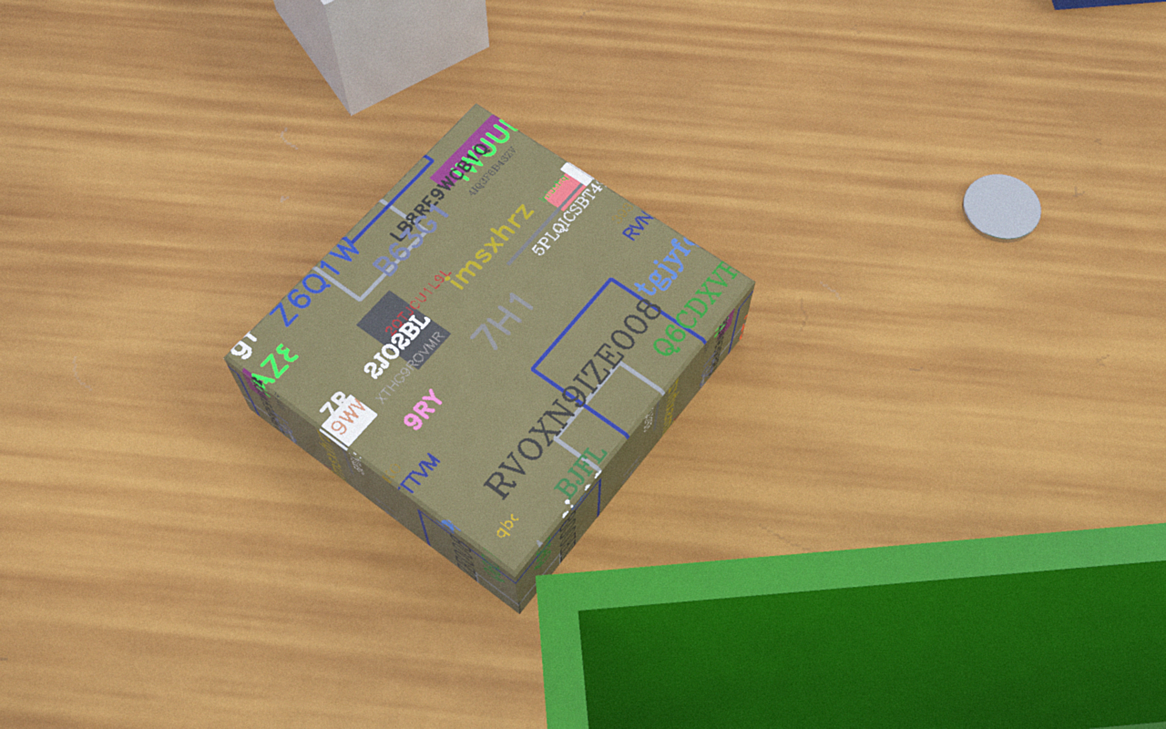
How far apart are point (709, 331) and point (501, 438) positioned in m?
0.050

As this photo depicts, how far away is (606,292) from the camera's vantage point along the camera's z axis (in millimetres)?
287

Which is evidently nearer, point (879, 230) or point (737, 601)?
point (737, 601)

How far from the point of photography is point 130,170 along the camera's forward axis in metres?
0.333

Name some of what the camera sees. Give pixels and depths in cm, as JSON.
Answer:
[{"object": "box", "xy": [494, 351], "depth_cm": 28.0}]

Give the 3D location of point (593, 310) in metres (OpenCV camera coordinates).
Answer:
(0.002, -0.012, 0.285)

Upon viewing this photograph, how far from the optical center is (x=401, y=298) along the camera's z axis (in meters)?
0.286

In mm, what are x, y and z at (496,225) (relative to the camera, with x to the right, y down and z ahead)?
(-19, -31, 294)

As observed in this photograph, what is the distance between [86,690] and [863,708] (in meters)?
0.157

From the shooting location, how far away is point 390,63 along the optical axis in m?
0.333

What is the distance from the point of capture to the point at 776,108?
34.3 centimetres

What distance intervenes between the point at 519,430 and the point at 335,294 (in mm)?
51

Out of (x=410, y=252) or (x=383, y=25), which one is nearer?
(x=410, y=252)

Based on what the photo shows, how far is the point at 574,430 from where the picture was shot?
0.272 meters

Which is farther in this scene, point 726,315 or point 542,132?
point 542,132

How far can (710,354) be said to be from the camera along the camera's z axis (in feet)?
0.962

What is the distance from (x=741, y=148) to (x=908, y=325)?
0.205 ft

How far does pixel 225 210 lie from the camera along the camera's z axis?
328 mm
